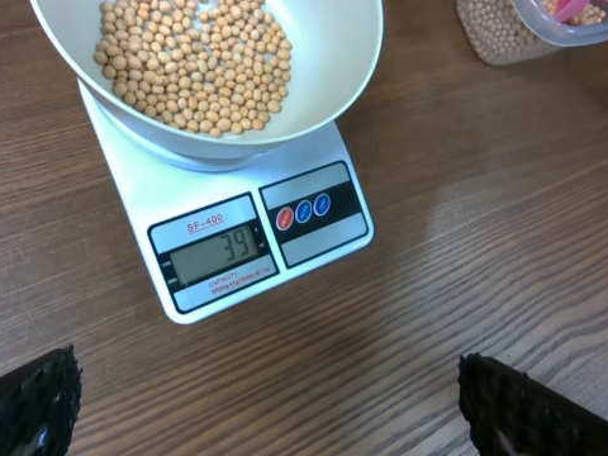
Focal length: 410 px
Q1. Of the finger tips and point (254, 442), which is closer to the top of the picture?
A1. The finger tips

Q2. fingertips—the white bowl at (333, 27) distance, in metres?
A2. 0.214 metres

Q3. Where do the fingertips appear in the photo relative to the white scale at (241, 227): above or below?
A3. Below

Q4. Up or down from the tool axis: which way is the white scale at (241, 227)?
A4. Down

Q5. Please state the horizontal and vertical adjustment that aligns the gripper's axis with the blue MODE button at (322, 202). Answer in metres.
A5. 0.029 metres to the right / 0.034 metres down

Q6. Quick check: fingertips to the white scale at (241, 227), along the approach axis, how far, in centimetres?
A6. 16.0 centimetres

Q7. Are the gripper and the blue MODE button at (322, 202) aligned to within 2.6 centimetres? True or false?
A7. False

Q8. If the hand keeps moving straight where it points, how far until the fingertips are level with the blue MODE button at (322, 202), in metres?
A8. 0.186 metres

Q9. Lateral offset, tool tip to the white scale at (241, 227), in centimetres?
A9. 2.3 centimetres to the left

